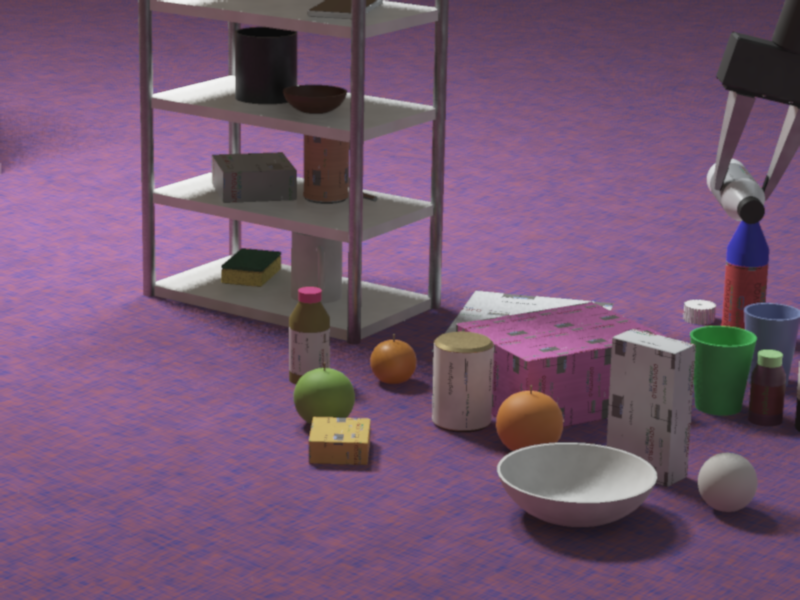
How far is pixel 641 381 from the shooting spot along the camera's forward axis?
245.0cm

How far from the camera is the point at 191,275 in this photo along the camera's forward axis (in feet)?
10.45

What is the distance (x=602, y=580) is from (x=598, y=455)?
0.26 metres

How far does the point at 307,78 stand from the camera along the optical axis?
4.72m

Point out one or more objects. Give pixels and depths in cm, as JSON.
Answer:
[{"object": "bottle", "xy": [745, 273], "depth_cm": 294.7}, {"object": "ball", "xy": [727, 482], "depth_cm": 235.6}]

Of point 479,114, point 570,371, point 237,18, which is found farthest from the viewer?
point 479,114

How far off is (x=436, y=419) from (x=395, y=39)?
2.70 meters

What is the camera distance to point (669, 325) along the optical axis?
3049mm

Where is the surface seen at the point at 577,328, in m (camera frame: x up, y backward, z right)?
(-0.037, -2.715, 0.228)

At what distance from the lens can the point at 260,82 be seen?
300.7 centimetres

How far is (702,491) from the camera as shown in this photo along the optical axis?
237.9 centimetres

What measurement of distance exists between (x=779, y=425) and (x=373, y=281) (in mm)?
790

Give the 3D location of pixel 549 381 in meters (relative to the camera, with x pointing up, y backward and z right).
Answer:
(-0.101, -2.611, 0.185)

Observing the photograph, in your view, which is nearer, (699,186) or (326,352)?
(326,352)

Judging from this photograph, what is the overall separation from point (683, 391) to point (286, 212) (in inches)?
30.52

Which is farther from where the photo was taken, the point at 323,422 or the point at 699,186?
the point at 699,186

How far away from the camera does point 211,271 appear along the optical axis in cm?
320.8

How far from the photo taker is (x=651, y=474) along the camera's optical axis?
2.37 meters
